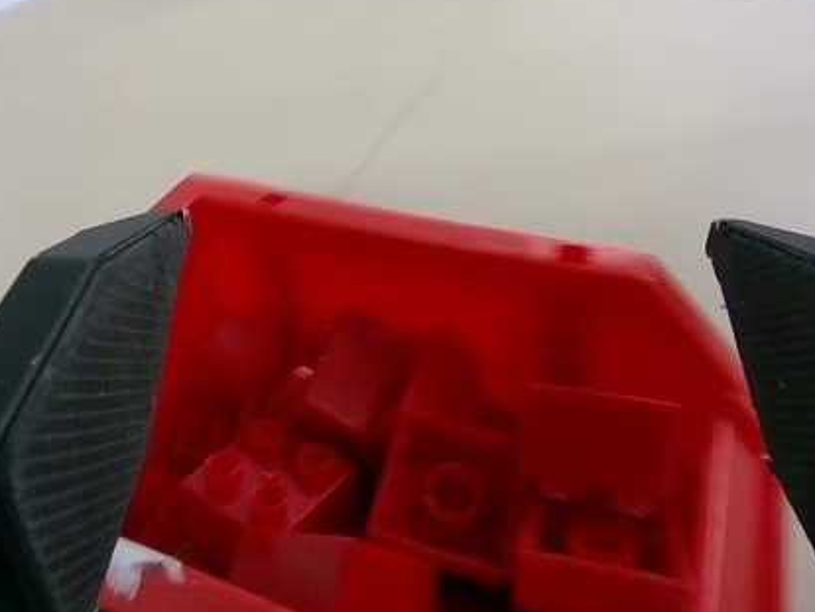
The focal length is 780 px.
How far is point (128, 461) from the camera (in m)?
0.08
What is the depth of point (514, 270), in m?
0.23
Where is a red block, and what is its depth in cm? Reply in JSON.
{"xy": [276, 481], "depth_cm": 20.5}
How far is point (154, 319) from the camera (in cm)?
8.9
